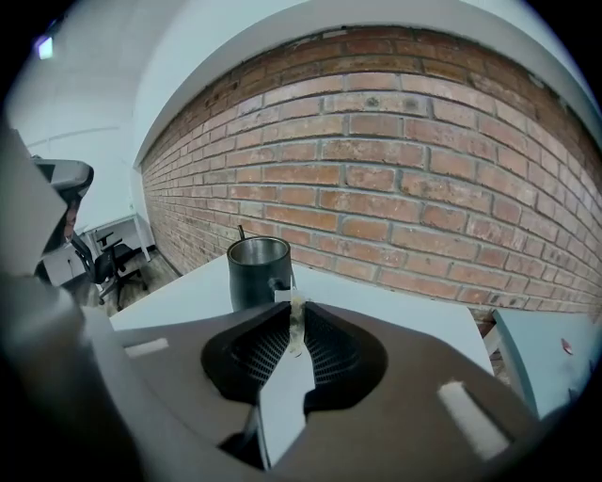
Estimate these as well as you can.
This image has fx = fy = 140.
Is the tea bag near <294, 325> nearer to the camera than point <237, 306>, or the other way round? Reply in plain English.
Comparing point <237, 306> and the tea bag near <294, 325>, the smaller distance from the camera belongs to the tea bag near <294, 325>.
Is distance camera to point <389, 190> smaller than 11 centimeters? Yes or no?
no
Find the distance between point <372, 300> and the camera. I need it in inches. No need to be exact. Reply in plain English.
Point <372, 300> sits 12 inches from the camera.
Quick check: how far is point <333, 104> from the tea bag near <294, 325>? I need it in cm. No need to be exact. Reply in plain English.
The distance separating point <333, 104> and the tea bag near <294, 325> is roughly 41 centimeters.
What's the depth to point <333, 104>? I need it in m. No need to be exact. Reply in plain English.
The camera sees point <333, 104> at a depth of 0.25 meters.
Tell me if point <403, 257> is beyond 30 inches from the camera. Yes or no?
no
